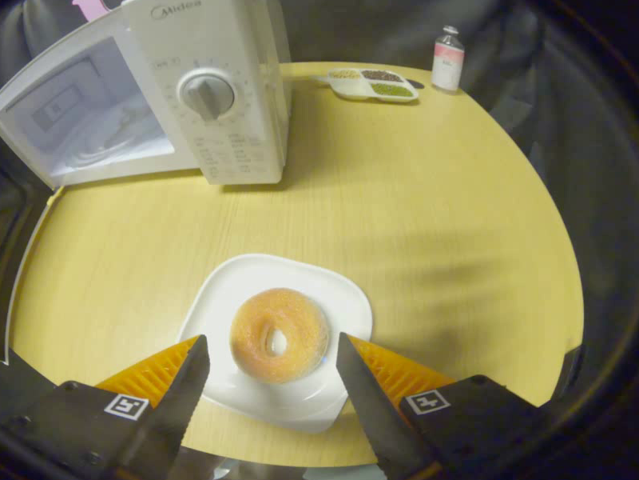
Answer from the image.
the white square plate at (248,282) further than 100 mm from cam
Yes
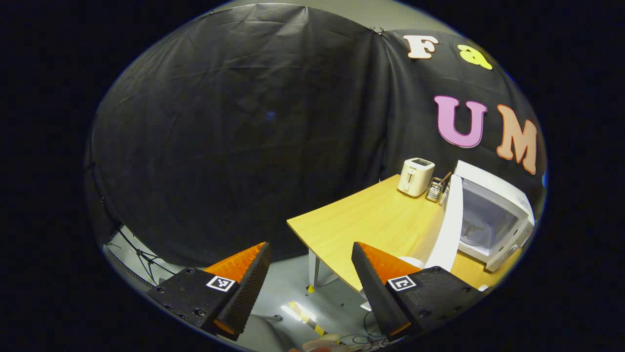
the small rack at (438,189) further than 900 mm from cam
No
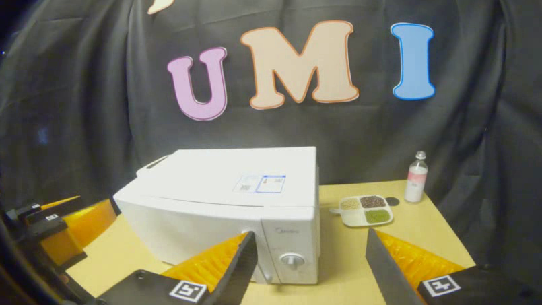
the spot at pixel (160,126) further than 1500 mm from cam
No
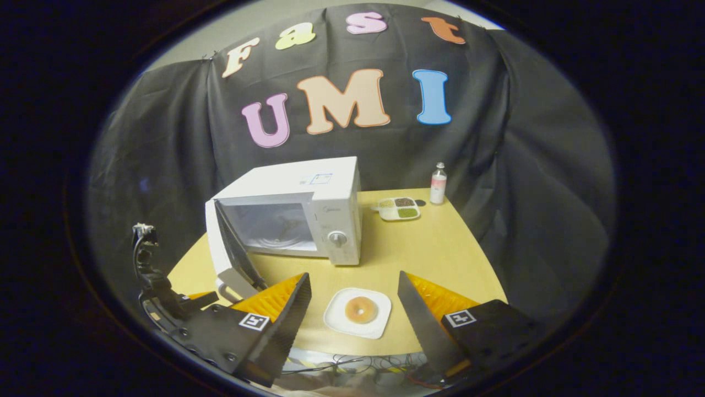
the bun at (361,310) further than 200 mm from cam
Yes
